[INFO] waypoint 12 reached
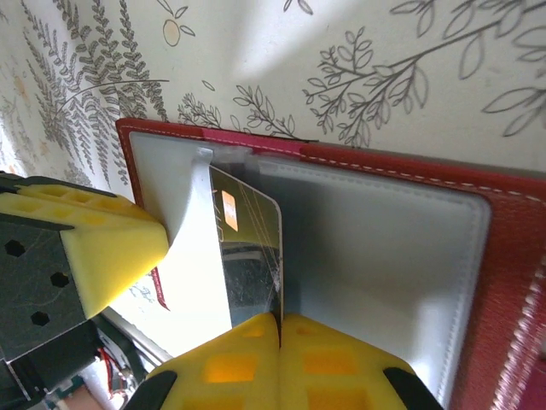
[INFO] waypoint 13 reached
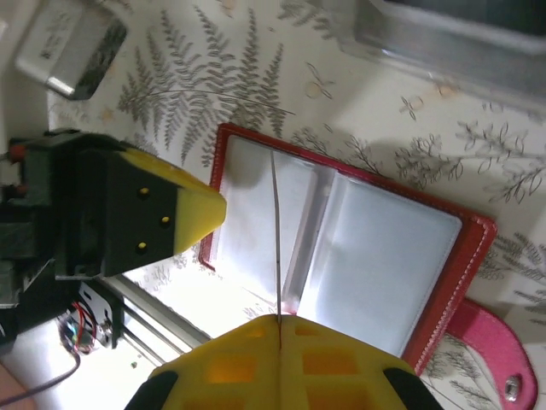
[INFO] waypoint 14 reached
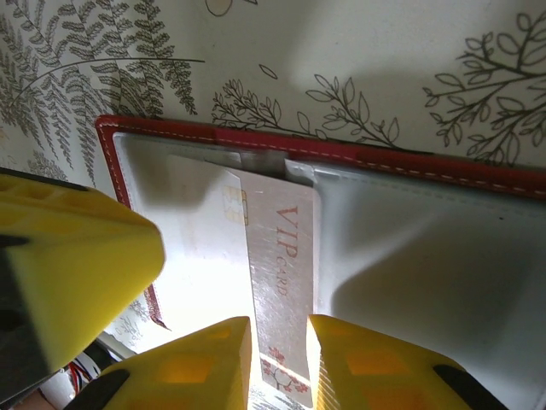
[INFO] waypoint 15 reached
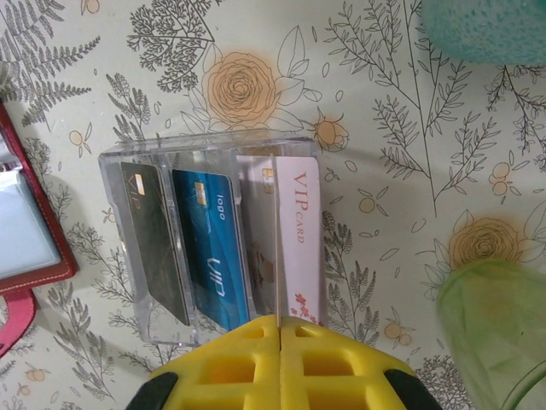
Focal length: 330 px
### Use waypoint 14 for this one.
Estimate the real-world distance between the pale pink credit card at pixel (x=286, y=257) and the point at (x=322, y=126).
4.0 centimetres

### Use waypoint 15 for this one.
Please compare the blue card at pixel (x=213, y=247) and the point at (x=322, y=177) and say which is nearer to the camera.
the blue card at pixel (x=213, y=247)

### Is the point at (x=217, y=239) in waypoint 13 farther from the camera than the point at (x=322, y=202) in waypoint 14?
yes

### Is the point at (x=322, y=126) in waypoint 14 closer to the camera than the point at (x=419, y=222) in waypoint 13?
yes

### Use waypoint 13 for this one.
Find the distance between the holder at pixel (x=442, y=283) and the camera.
15.3 centimetres

